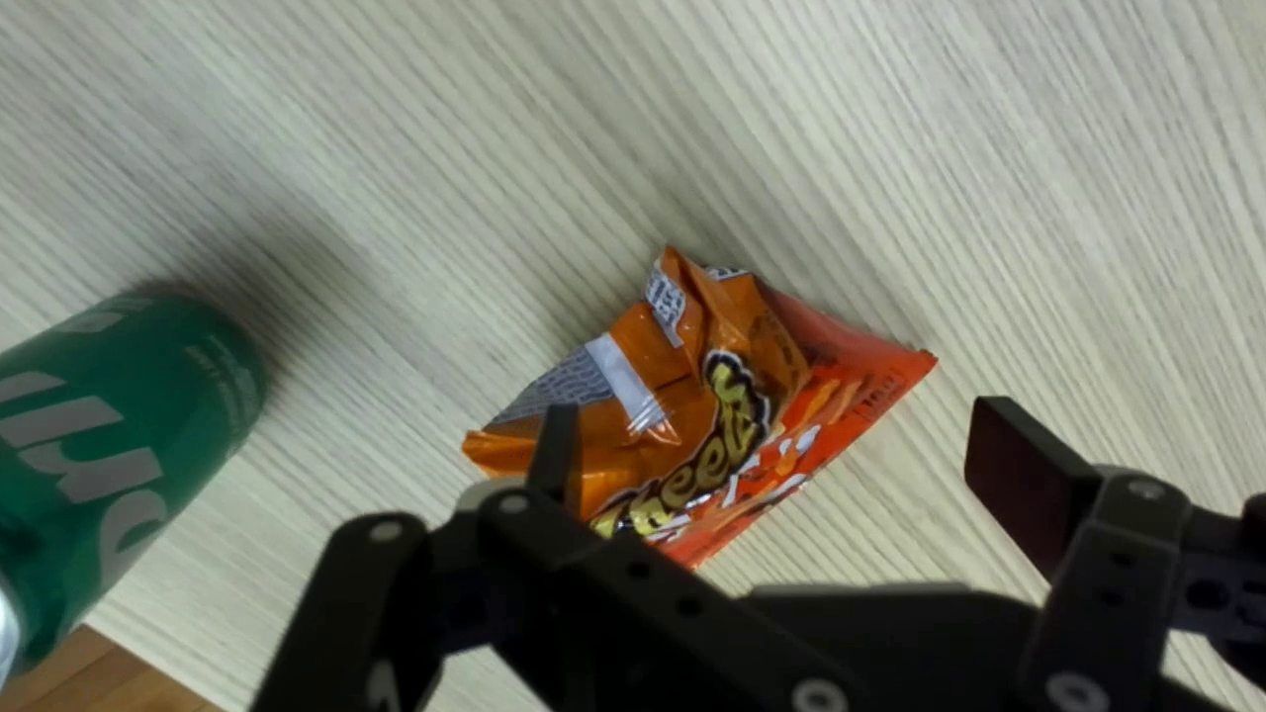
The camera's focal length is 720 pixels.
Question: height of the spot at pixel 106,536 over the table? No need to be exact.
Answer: Relative to the table, the height of the spot at pixel 106,536 is 8cm.

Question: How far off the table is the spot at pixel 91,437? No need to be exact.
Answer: The spot at pixel 91,437 is 7cm above the table.

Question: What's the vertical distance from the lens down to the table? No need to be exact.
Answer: The lens's height over the table is 21cm.

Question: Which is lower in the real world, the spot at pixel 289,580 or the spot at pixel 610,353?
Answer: Of the spot at pixel 289,580 and the spot at pixel 610,353, the spot at pixel 289,580 is lower.

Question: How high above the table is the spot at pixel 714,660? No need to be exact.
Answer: Relative to the table, the height of the spot at pixel 714,660 is 16cm.

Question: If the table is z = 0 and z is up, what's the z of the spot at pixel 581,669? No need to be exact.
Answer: Measured up from the table, the spot at pixel 581,669 is at 14cm.

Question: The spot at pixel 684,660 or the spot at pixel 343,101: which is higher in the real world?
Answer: Of the spot at pixel 684,660 and the spot at pixel 343,101, the spot at pixel 684,660 is higher.

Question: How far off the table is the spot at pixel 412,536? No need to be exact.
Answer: The spot at pixel 412,536 is 12cm above the table.

